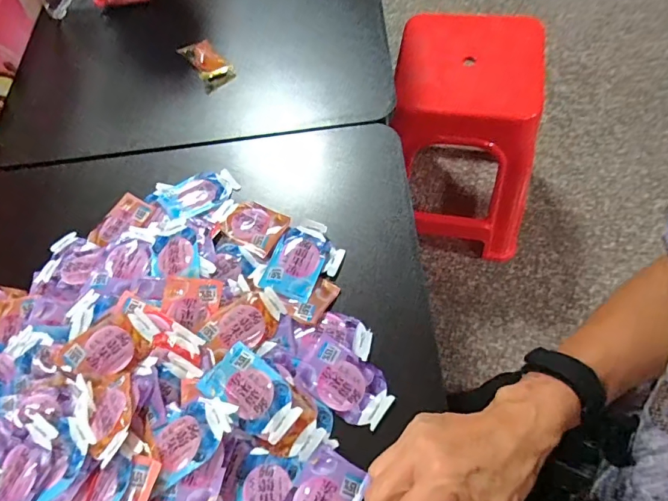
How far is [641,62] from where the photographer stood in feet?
4.813

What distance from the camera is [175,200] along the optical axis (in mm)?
455

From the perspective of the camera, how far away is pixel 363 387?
14.18 inches

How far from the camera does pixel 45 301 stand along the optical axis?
398 mm

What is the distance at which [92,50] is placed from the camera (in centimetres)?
63.5

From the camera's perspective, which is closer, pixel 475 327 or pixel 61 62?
pixel 61 62

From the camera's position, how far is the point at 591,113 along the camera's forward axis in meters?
1.392

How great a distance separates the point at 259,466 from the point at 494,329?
0.904 metres

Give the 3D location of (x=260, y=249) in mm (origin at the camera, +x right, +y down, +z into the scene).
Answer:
(-70, -1, 423)

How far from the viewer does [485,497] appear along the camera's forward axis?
27.9 cm

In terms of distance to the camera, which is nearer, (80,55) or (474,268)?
(80,55)

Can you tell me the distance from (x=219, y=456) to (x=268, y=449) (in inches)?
1.47

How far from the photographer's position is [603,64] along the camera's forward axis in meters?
1.481

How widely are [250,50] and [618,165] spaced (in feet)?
3.612

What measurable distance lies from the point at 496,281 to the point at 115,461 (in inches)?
40.41

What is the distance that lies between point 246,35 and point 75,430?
111.3 cm

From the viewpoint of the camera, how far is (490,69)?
908 mm

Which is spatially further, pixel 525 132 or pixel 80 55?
pixel 525 132

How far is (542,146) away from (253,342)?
4.143ft

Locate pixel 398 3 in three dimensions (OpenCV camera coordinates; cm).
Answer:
(24.0, -92.4, 165.6)

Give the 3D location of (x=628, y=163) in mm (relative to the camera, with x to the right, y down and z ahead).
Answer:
(855, -252, 1284)

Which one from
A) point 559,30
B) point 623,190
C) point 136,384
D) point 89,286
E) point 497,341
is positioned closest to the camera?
point 136,384

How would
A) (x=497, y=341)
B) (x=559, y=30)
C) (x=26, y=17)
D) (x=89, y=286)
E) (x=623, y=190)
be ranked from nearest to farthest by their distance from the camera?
1. (x=89, y=286)
2. (x=26, y=17)
3. (x=497, y=341)
4. (x=623, y=190)
5. (x=559, y=30)
